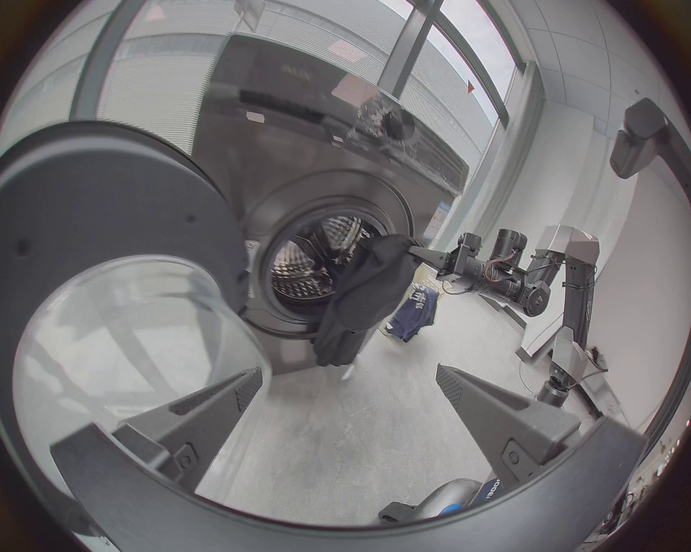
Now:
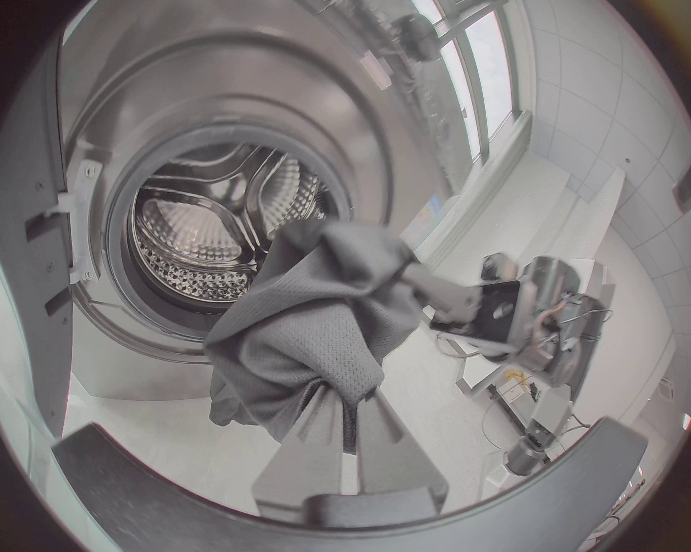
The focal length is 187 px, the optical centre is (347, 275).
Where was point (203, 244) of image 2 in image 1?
[289, 263]
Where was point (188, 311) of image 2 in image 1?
[293, 305]
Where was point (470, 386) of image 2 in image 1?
[529, 354]
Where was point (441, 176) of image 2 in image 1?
[441, 190]
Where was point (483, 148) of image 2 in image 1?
[500, 112]
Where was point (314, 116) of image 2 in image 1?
[355, 196]
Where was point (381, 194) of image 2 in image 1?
[402, 217]
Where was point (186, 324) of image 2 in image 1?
[300, 314]
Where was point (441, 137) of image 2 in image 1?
[431, 170]
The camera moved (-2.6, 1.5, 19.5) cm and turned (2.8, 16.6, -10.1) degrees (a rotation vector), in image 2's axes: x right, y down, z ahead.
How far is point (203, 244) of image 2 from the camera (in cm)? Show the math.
Match in image 1: (289, 263)
Lens distortion: too large to triangulate
Depth by eye ≈ 40.7 cm
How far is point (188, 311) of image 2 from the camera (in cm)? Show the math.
Match in image 1: (293, 305)
Lens distortion: too large to triangulate
Depth by eye ≈ 25.9 cm
